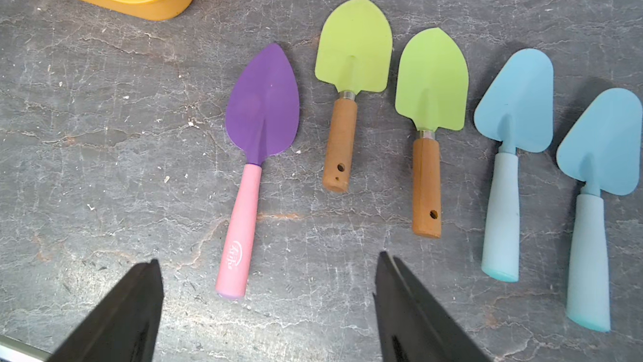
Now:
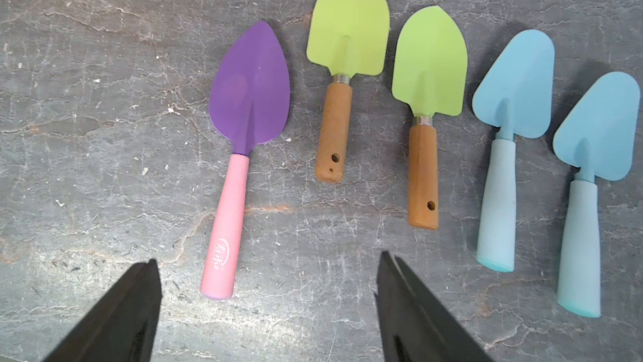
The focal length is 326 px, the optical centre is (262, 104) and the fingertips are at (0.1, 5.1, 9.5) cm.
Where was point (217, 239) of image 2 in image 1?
[231, 241]
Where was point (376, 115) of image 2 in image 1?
[381, 129]
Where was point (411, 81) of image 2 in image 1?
[413, 97]
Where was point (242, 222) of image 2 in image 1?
[254, 228]
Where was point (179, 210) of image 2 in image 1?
[197, 216]
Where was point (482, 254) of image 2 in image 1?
[486, 264]
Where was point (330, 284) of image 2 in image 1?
[339, 290]
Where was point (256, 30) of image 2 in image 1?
[268, 52]
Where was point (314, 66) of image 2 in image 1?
[322, 83]
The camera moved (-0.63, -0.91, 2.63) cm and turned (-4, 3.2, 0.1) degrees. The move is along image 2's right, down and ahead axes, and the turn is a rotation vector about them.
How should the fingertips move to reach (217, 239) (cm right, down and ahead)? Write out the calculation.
Same point in image 1: (231, 241)
Lens distortion: small
With the camera's turn undone = (231, 241) rotated by (4, -3.2, -0.1) degrees = (214, 216)
Disparity in y = 216 - 239 = -23 px
Pixels from centre = 216 - 104 = 112 px
Depth = (focal length * move down - pixels from centre * move ahead) / disparity = (326 * (-0.91) - 112 * 2.63) / (-23) = (-296.66 - 294.56) / (-23) = -591.22 / (-23) = 25.7 cm
Right of the camera ≈ -3.5 cm
Down from the camera ≈ 9.9 cm
From the fingertips = (right, down, depth) - fingertips = (-3.5, 9.9, 25.7) - (0.1, 5.1, 9.5) = (-3.6, 4.8, 16.2) cm
Would closing now pinch that exact spot? no
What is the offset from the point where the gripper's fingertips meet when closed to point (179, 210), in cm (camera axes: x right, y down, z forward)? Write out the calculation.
Same point in image 1: (197, 216)
Lens distortion: small
With the camera's turn undone = (197, 216) rotated by (4, -3.2, -0.1) degrees = (180, 192)
Disparity in y = 192 - 210 = -18 px
Pixels from centre = 192 - 104 = 88 px
Depth = (focal length * move down - pixels from centre * move ahead) / disparity = (326 * (-0.91) - 88 * 2.63) / (-18) = (-296.66 - 231.44) / (-18) = -528.1 / (-18) = 29.3 cm
Right of the camera ≈ -7.5 cm
Down from the camera ≈ 8.9 cm
From the fingertips = (right, down, depth) - fingertips = (-7.5, 8.9, 29.3) - (0.1, 5.1, 9.5) = (-7.6, 3.8, 19.8) cm
Would closing now pinch that exact spot? no
